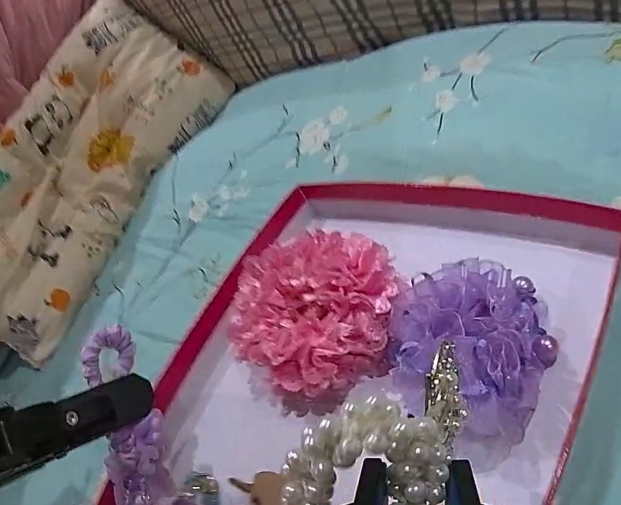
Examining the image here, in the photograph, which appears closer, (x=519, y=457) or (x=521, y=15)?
(x=519, y=457)

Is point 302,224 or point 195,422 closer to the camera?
point 195,422

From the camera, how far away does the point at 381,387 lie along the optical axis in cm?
20.2

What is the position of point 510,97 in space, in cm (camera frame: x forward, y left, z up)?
(27.3, -12.9, 11.4)

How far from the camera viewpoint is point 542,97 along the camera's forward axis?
25.8cm

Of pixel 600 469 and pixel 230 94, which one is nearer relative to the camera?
pixel 600 469

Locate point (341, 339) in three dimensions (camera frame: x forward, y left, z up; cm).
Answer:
(19.7, -1.4, -3.9)

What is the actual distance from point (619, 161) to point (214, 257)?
297mm

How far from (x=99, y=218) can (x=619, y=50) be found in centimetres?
54.4

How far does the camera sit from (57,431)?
139 millimetres

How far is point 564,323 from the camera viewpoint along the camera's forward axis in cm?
17.6

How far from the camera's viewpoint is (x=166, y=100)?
1.702 feet

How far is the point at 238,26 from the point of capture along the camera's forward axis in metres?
0.478

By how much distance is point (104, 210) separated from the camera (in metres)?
0.511

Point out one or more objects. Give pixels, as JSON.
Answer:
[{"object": "red box", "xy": [615, 267]}, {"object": "pearl band", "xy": [415, 477]}]

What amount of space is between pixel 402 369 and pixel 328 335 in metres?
0.038

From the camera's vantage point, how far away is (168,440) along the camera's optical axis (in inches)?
9.55

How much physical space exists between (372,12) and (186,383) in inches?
14.21
